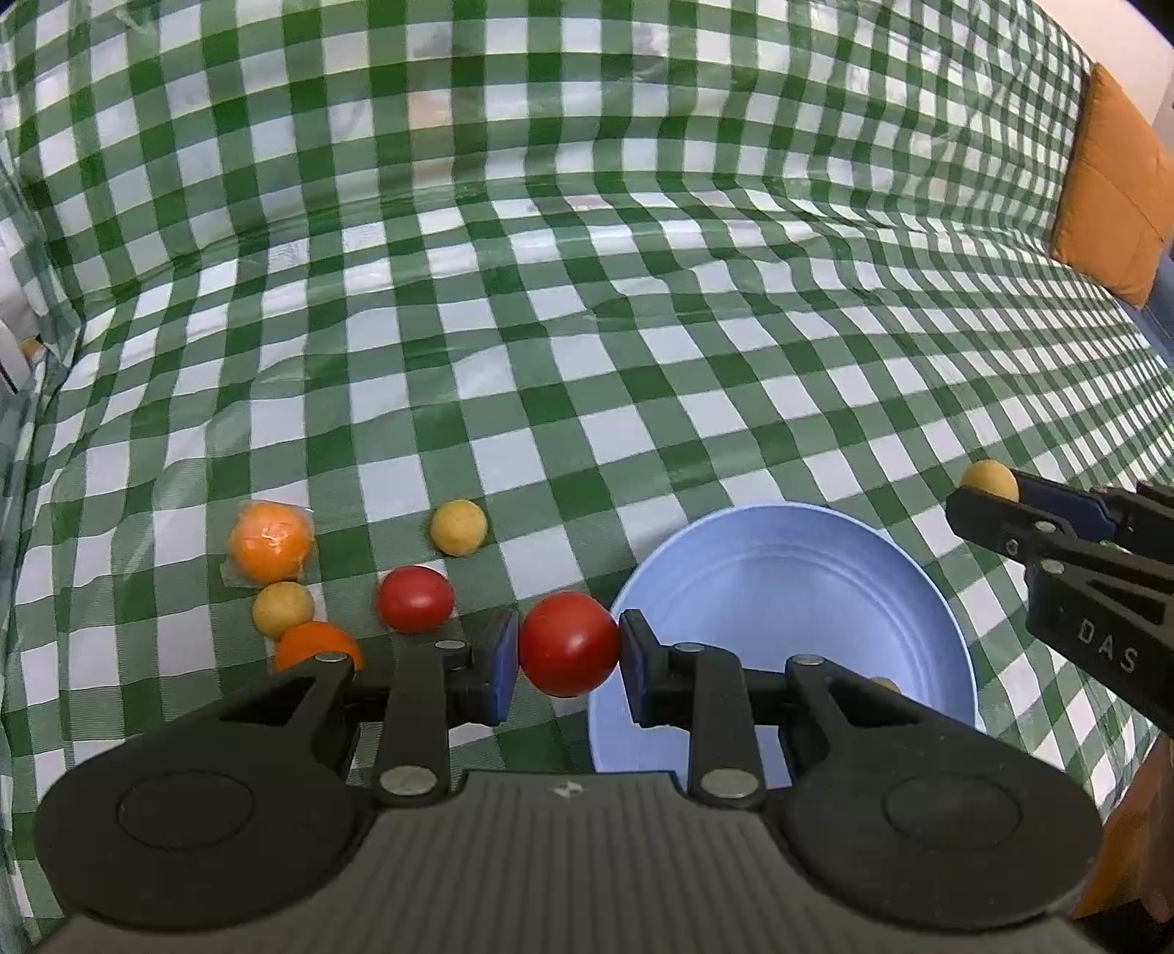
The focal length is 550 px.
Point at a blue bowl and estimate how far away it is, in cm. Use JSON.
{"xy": [760, 581], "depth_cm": 25.5}
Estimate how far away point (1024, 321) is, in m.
0.47
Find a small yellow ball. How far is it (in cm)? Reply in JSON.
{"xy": [458, 528], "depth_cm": 24.9}
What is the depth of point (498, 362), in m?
0.31
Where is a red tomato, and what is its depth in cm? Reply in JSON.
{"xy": [569, 641], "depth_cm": 13.9}
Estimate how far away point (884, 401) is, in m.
0.34
